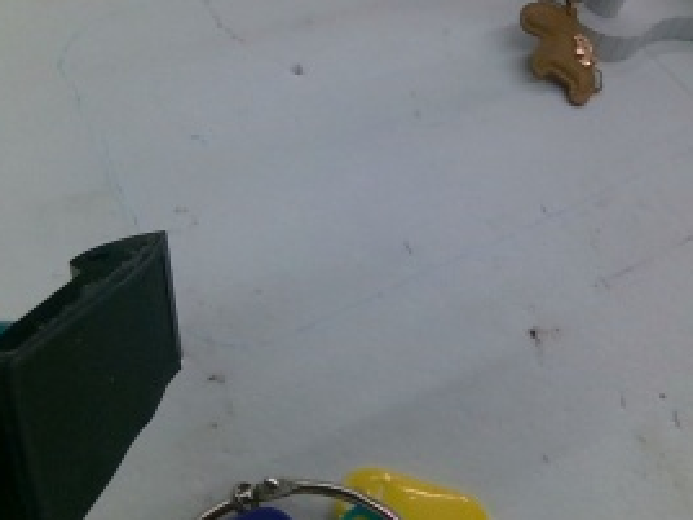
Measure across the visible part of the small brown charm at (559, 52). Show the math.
Actual size ~ 5.4 cm
Edges: (546, 1), (574, 104)
Size in the image = sqrt((574 - 546)**2 + (104 - 1)**2) = 107 px
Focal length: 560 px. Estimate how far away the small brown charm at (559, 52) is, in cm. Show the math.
Depth = focal length * actual size / size in the image = 560 * 5.4 / 107 = 28.3 cm
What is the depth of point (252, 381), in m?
0.182
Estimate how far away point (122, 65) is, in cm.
24.0
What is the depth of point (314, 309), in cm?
19.9
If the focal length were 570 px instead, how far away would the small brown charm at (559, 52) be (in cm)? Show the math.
Depth = focal length * actual size / size in the image = 570 * 5.4 / 107 = 28.8 cm
